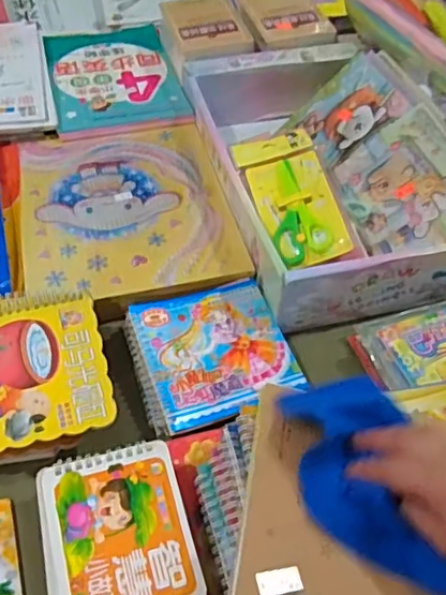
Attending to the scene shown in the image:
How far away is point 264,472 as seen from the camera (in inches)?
18.45

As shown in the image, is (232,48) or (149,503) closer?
(149,503)

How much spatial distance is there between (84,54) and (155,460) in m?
0.681

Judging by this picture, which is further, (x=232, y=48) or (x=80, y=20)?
(x=80, y=20)

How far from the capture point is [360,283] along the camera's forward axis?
2.096 ft

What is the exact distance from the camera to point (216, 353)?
2.012ft

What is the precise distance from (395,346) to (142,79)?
0.535 m

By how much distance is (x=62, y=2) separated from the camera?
3.548 feet

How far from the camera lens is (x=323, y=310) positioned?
2.144 feet

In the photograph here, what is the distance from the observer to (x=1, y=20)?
0.940 meters

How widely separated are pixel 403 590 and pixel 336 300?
0.975 feet

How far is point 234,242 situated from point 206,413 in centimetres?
20.5

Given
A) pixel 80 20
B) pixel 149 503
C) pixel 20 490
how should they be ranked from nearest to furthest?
1. pixel 149 503
2. pixel 20 490
3. pixel 80 20

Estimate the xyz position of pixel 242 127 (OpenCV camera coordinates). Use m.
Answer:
(0.029, -0.249, 0.902)

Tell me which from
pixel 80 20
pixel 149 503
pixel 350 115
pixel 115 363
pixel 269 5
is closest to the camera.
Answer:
pixel 149 503

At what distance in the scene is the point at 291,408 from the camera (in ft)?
1.663

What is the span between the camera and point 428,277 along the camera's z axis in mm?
665

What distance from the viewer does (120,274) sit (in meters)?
0.659

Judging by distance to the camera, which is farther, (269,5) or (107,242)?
(269,5)

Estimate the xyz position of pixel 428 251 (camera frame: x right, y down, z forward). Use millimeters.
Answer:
(208, -47, 632)

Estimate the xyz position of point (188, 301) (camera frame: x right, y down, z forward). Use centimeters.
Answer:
(-3.7, 0.5, 64.6)

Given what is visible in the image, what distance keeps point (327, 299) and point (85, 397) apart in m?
0.267

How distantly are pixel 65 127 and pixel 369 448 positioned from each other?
573 mm
